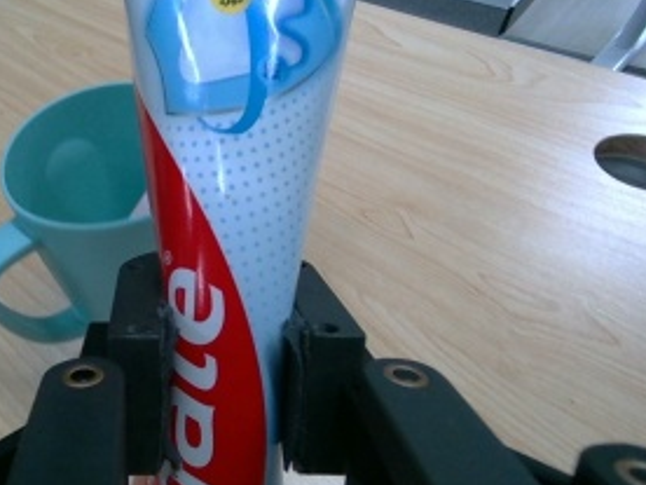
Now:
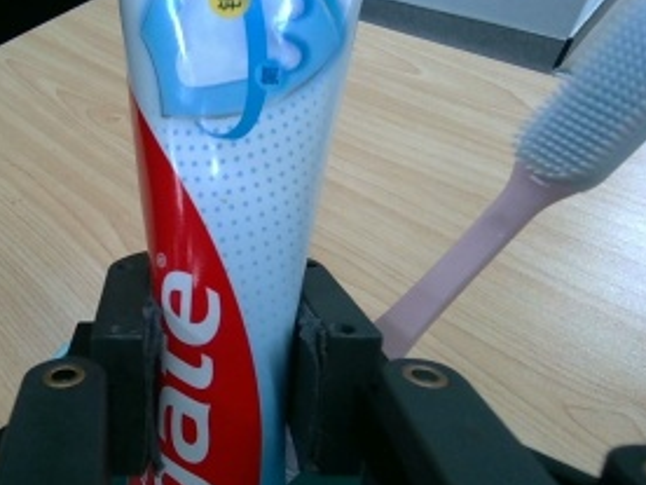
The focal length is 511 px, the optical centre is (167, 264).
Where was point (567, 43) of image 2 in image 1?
[509, 12]
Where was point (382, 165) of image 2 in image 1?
hidden
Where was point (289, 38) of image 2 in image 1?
moved
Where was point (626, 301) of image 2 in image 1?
[415, 153]
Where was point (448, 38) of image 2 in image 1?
[404, 8]
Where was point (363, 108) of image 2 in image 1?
hidden
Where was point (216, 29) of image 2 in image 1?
moved
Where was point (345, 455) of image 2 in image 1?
on the gripper
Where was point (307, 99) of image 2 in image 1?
moved
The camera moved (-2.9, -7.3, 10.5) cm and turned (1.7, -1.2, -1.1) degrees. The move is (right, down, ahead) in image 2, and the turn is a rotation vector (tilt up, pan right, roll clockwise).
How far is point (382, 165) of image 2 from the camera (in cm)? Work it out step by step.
Match in image 1: hidden, so can't triangulate
Estimated depth: about 28.2 cm
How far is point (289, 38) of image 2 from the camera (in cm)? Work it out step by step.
Match in image 1: it moved, so can't triangulate
Estimated depth: about 6.3 cm
